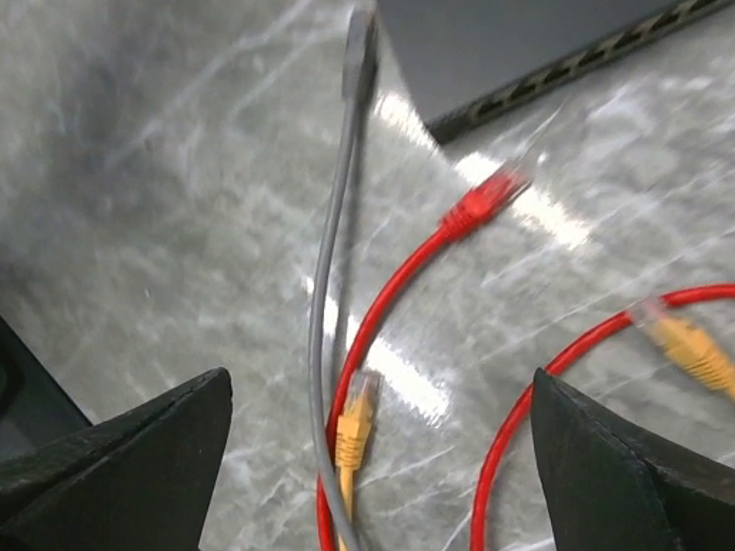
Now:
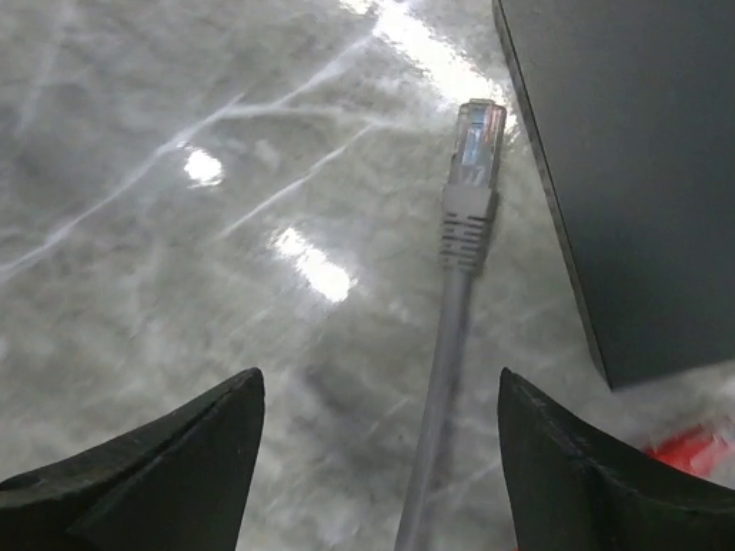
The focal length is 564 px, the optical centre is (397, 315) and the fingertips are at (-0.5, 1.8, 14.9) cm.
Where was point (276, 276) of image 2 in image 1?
[261, 131]
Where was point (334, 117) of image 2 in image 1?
[292, 39]
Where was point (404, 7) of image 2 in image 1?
out of view
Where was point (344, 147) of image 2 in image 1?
[298, 53]
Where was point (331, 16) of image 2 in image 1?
out of view
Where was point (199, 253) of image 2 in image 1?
[220, 126]
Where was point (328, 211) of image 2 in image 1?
[289, 89]
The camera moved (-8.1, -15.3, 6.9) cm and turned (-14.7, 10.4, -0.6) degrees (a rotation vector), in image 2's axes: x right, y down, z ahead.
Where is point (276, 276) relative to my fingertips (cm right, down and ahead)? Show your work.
In image 1: (261, 131)
Lens distortion: small
Without the rotation = (261, 131) rotated by (14.7, -10.4, 0.6) degrees = (121, -72)
Disparity in y = -72 - 276 = -348 px
Pixels from centre = -72 - 315 = -387 px
Depth = (focal length · move down - pixels from centre · move ahead) / disparity = (564 · (-15.3) - (-387) · 6.9) / (-348) = (-8629.2 - (-2670.3)) / (-348) = -5958.9 / (-348) = 17.1 cm
Right of the camera = (x - centre x) · depth / focal length = (276 - 397) · 17.1 / 564 = -3.7 cm
Down from the camera = (y - centre y) · depth / focal length = (276 - 315) · 17.1 / 564 = -1.2 cm
Offset = (right, down, depth) - fingertips = (-3.7, -1.2, 17.1) - (-0.5, 1.8, 14.9) = (-3.2, -3.0, 2.2) cm
If I closed now, would that point be between the fingertips? no
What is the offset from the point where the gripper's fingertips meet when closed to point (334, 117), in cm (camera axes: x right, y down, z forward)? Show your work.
In image 1: (292, 39)
Lens distortion: small
Without the rotation = (292, 39) rotated by (14.7, -10.4, 0.6) degrees = (153, -199)
Disparity in y = -199 - 117 = -316 px
Pixels from centre = -199 - 315 = -514 px
Depth = (focal length · move down - pixels from centre · move ahead) / disparity = (564 · (-15.3) - (-514) · 6.9) / (-316) = (-8629.2 - (-3546.6)) / (-316) = -5082.6 / (-316) = 16.1 cm
Right of the camera = (x - centre x) · depth / focal length = (334 - 397) · 16.1 / 564 = -1.8 cm
Down from the camera = (y - centre y) · depth / focal length = (117 - 315) · 16.1 / 564 = -5.7 cm
Offset = (right, down, depth) - fingertips = (-1.8, -5.7, 16.1) - (-0.5, 1.8, 14.9) = (-1.3, -7.5, 1.2) cm
If I closed now, would that point be between the fingertips? no
